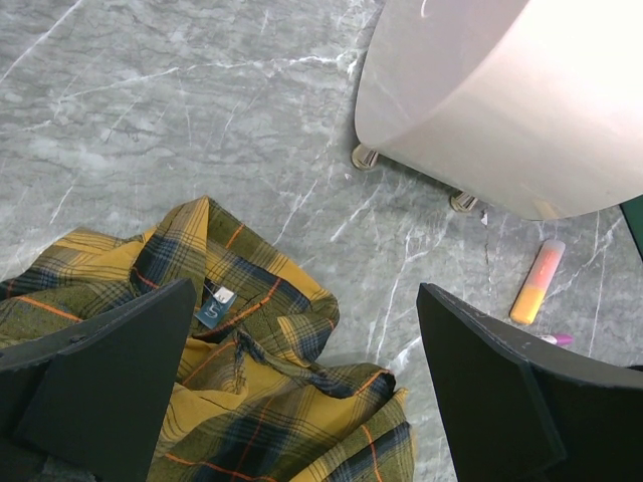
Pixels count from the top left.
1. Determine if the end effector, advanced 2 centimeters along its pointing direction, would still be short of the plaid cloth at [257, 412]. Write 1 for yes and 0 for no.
0
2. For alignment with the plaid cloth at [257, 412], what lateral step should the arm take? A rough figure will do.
4 centimeters left
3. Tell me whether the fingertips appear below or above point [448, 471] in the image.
above
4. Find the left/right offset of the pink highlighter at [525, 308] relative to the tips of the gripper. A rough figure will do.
23 centimeters right
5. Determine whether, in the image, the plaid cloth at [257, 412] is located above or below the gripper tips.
below
